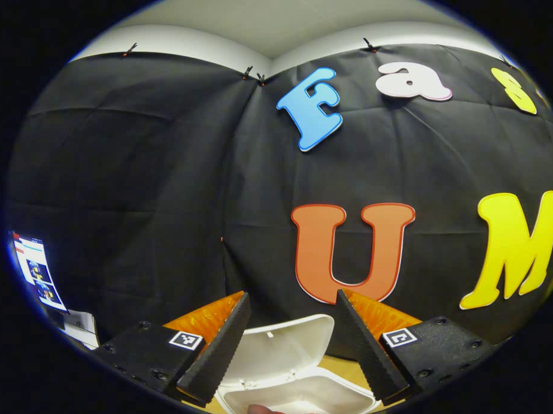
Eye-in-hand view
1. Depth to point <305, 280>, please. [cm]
Approximately 44.3 cm.
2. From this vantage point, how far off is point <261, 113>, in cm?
62.7 cm from the camera.
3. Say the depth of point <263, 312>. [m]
The depth is 0.531 m.
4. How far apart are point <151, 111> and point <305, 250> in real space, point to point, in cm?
My estimate is 69.7 cm.
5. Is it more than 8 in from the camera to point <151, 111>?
yes
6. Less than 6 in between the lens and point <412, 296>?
no
